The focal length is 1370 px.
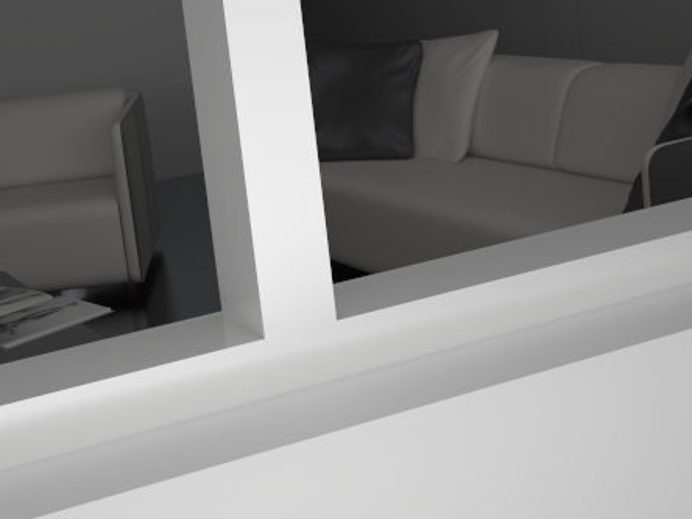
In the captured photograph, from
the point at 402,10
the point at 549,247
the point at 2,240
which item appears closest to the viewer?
the point at 549,247

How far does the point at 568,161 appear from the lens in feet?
15.1

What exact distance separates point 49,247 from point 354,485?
337 cm

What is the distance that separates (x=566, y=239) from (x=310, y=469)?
1.49ft

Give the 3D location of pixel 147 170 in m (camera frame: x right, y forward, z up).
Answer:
(-0.81, 5.53, 0.36)

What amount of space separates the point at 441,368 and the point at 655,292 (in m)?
0.31

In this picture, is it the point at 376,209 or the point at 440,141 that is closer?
the point at 376,209

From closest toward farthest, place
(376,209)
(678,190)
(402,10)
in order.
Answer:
1. (678,190)
2. (376,209)
3. (402,10)

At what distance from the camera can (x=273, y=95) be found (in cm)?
132

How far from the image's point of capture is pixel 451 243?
14.1 feet

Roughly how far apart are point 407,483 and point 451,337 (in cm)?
45

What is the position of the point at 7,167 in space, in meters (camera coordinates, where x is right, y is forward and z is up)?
(-1.37, 5.48, 0.37)

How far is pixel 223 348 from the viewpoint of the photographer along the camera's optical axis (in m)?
1.35

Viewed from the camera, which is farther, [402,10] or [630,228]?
[402,10]

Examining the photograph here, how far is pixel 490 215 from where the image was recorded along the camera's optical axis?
13.5 feet

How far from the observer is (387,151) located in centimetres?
513

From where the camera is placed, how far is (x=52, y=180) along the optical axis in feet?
18.0

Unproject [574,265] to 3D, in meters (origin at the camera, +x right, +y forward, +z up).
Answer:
(0.25, 1.52, -0.01)

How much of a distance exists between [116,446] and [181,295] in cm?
378

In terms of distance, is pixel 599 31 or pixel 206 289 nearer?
pixel 206 289

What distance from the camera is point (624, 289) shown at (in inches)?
61.4

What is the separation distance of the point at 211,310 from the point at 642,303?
3.36m

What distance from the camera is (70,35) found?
6939 mm
